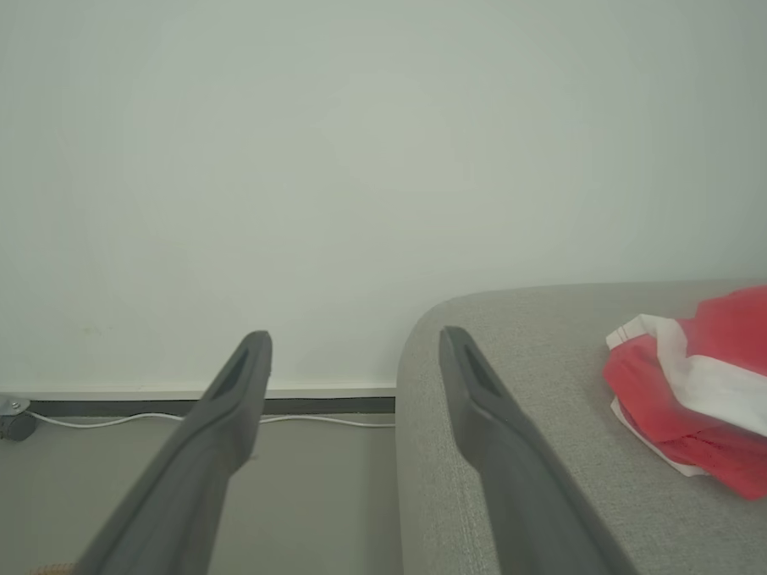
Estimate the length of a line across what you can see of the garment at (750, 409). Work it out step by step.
Actual size ≈ 12.3 cm
Edges: (734, 292), (762, 495)
Apparent size = √((762 - 734)² + (495 - 292)²) = 205 px
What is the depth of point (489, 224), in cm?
63.3
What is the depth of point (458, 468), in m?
0.318
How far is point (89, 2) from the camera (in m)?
0.509
